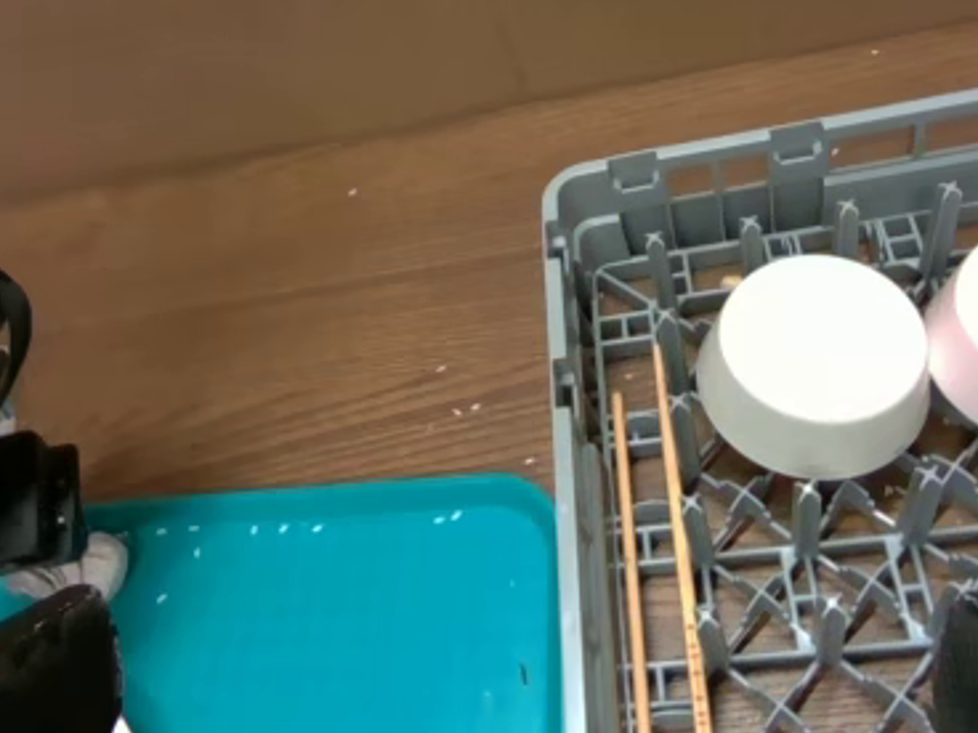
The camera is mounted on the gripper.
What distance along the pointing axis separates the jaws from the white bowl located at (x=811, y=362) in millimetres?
296
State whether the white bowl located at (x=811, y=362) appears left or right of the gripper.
right
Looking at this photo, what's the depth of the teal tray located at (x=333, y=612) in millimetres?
504
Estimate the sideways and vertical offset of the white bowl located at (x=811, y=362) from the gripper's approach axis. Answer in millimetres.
right by 136 / down by 118
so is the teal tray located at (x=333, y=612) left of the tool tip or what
Yes.
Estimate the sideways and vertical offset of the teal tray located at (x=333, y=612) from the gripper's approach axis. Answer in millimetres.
left by 114 / down by 294
